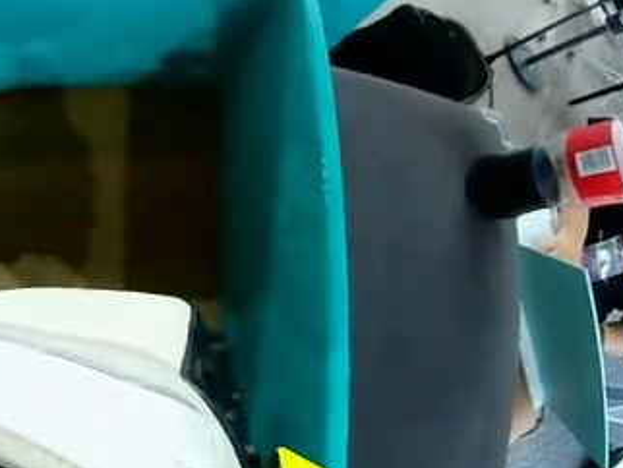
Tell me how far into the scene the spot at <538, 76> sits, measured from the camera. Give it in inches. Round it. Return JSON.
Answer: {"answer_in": 78}
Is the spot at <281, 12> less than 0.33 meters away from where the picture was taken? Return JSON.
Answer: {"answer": true}
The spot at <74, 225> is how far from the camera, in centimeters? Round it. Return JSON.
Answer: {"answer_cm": 22}
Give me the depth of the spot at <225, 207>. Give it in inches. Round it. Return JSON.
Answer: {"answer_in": 10}
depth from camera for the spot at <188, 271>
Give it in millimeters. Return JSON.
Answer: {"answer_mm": 243}
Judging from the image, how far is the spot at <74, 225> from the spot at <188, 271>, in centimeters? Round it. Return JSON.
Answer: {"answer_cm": 8}
